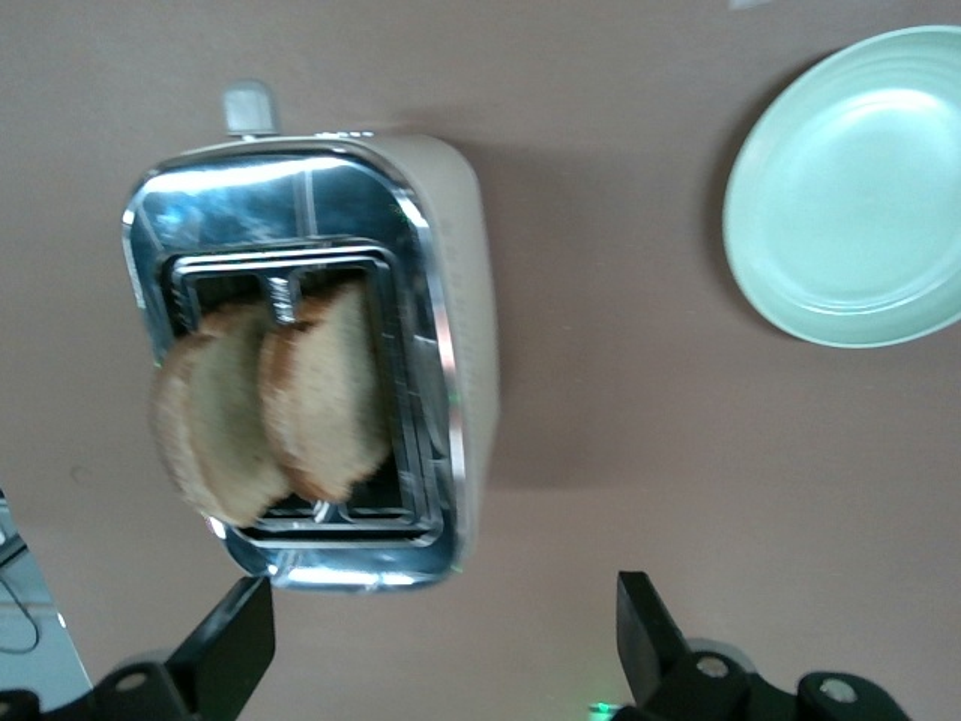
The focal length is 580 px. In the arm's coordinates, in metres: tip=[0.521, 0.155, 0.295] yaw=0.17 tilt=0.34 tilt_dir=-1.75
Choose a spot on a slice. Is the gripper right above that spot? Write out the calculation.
Slice: at (322, 397)
Spot straight below the gripper: (517, 292)
Error right in the picture: about -0.075 m
Error up in the picture: about 0.009 m (measured in the arm's xy plane; from this camera angle, the point appears below the landing spot)
Picture right, in the arm's axes = (cos(yaw), sin(yaw)) = (cos(0.17), sin(0.17)) = (0.986, 0.169)
Picture up, in the arm's axes = (-sin(yaw), cos(yaw)) = (-0.169, 0.986)
Move = error right * picture right + error up * picture up = -0.075 * (0.986, 0.169) + 0.009 * (-0.169, 0.986) = (-0.075, -0.004) m
New position = tip + move = (0.521, 0.155) + (-0.075, -0.004) = (0.446, 0.151) m
Length of the move = sqrt((-0.075)^2 + (-0.004)^2) = 0.075 m
Lined up (within 0.02 m)? 0.075 >= 0.02, so no
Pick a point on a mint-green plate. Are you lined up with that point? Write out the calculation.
Mint-green plate: at (843, 203)
Spot straight below the gripper: (517, 292)
Error right in the picture: about 0.219 m
Error up in the picture: about 0.066 m
Picture right, in the arm's axes = (cos(yaw), sin(yaw)) = (cos(0.17), sin(0.17)) = (0.986, 0.169)
Picture up, in the arm's axes = (-sin(yaw), cos(yaw)) = (-0.169, 0.986)
Move = error right * picture right + error up * picture up = 0.219 * (0.986, 0.169) + 0.066 * (-0.169, 0.986) = (0.205, 0.102) m
New position = tip + move = (0.521, 0.155) + (0.205, 0.102) = (0.726, 0.257) m
Length of the move = sqrt(0.205^2 + 0.102^2) = 0.229 m
Lined up (within 0.02 m)? 0.229 >= 0.02, so no
